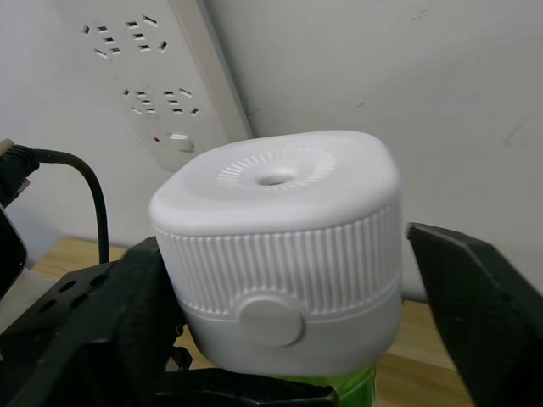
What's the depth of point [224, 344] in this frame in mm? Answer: 74 millimeters
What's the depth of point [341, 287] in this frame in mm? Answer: 63 millimeters
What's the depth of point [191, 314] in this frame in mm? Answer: 75 millimeters
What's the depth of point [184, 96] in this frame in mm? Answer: 222 millimeters
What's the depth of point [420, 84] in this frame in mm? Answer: 187 millimeters
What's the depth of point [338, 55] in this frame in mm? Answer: 193 millimeters
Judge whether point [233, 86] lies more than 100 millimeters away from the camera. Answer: yes
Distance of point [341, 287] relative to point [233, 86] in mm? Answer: 179 millimeters
